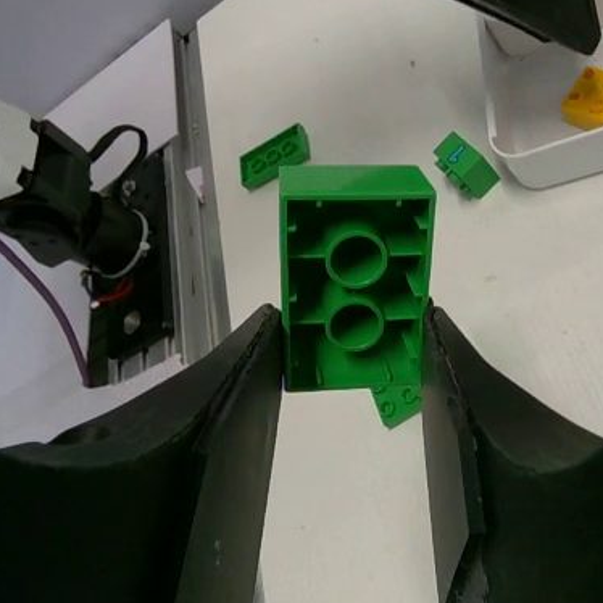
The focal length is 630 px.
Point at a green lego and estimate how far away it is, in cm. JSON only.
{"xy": [461, 162], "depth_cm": 39.3}
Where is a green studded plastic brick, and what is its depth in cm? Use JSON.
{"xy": [357, 224], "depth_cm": 13.0}
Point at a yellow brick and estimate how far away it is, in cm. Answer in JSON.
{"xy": [600, 97], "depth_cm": 36.7}
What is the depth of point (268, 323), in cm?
13.1
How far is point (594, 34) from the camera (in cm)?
32.1
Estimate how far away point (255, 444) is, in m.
0.109
